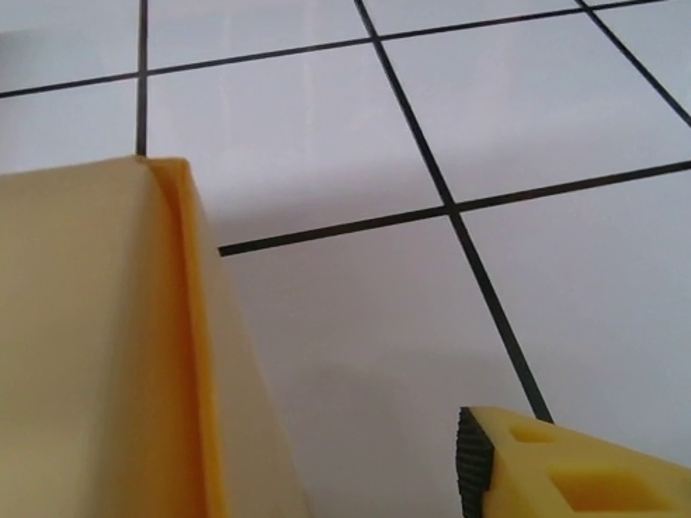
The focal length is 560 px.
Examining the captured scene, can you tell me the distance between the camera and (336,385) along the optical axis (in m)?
0.146

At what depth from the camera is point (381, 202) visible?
182 mm

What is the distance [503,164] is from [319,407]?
4.14 inches

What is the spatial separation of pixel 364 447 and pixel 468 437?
0.049 m

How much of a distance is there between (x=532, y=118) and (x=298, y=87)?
0.299ft

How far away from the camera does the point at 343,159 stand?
0.637ft

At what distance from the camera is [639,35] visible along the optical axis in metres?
0.234

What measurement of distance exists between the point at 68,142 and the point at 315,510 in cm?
15.8

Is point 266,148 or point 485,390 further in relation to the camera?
point 266,148

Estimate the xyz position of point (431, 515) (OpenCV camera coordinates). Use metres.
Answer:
(0.019, 0.058, 0.127)

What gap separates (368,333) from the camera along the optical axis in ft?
0.507

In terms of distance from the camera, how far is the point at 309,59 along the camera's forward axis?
229mm

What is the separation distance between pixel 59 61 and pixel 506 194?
7.63 inches

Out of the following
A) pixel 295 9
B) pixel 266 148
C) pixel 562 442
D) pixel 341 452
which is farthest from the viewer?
pixel 295 9

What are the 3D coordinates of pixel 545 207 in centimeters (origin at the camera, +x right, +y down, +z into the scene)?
(6.5, -1.7, 18.0)

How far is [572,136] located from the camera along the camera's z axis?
198mm

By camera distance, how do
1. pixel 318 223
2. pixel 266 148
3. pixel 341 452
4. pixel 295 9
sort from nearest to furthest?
1. pixel 341 452
2. pixel 318 223
3. pixel 266 148
4. pixel 295 9

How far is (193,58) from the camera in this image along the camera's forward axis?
0.232 meters

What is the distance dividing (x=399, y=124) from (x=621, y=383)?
11.4 cm

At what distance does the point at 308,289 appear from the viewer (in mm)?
163

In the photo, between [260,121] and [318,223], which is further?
[260,121]

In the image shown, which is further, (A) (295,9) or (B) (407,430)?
(A) (295,9)

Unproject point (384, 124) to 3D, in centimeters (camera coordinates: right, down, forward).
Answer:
(1.4, -5.0, 20.5)
